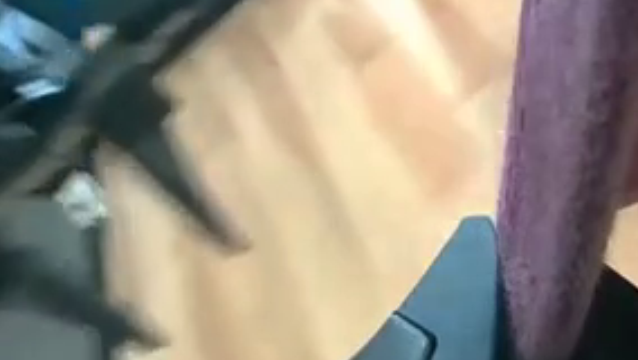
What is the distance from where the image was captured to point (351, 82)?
0.517 meters

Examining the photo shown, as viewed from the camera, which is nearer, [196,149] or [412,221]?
[412,221]

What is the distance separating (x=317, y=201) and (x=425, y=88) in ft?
0.326

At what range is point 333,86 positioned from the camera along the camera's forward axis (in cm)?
52.8

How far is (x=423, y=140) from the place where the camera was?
1.450 feet

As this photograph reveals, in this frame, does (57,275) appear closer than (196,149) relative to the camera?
Yes

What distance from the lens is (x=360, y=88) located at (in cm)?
50.5

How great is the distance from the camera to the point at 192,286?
519 millimetres

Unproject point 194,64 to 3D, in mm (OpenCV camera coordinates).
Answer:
(-108, -104, 679)

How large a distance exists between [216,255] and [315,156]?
9.5 cm

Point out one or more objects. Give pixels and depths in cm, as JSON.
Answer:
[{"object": "maroon hat", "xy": [540, 264], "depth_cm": 7.5}]

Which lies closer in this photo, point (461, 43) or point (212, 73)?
point (461, 43)

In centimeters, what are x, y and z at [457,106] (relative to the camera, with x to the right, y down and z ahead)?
(8.4, -4.4, 43.7)

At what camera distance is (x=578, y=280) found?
0.238 feet

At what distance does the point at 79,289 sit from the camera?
0.295 meters

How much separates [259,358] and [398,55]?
0.214 meters

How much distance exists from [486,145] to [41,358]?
1.223ft

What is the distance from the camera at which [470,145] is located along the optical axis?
41.5 centimetres
